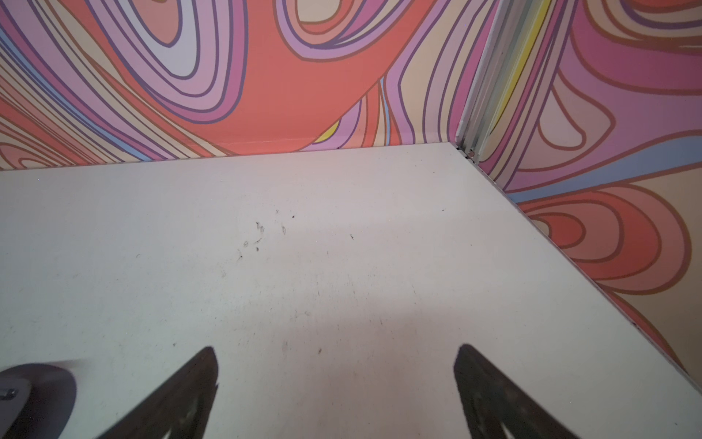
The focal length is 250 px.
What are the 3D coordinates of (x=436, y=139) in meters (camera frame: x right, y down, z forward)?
(0.178, -0.136, 0.451)

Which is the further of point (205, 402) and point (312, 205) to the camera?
point (312, 205)

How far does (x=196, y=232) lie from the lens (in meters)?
0.28

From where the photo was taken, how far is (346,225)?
0.928 ft

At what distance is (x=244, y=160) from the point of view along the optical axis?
38.9 cm

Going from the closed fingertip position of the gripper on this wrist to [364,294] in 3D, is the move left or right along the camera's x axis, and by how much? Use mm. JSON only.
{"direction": "right", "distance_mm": 22}

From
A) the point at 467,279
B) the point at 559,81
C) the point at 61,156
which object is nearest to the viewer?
the point at 467,279

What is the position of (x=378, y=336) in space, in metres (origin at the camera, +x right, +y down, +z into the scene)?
(0.031, 0.085, 0.193)

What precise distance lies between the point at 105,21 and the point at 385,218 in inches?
16.46

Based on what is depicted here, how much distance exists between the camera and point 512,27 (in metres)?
0.34

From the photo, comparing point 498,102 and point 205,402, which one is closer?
point 205,402

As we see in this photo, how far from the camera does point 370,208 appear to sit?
30.4 centimetres

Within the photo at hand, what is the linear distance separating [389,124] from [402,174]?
116 millimetres

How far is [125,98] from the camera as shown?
35.8cm

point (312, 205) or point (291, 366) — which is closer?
point (291, 366)

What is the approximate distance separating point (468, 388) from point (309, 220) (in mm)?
229

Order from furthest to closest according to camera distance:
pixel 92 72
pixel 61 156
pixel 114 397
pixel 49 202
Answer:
pixel 61 156, pixel 92 72, pixel 49 202, pixel 114 397

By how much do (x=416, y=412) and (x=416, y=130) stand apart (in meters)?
0.39

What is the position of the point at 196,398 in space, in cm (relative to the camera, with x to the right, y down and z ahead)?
(-4.9, 5.7, 8.4)

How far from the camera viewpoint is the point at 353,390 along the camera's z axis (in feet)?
0.55

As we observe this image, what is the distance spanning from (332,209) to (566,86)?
30.1 cm

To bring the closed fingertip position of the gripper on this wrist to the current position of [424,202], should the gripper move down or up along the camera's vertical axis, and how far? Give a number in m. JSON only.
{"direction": "up", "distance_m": 0.071}

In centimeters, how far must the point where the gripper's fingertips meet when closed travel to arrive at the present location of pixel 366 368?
9.7

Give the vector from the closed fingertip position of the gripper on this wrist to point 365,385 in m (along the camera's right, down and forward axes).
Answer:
(0.018, 0.056, 0.074)

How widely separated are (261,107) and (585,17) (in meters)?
0.40

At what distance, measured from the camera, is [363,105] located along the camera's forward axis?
401 millimetres

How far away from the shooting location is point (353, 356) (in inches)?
7.18
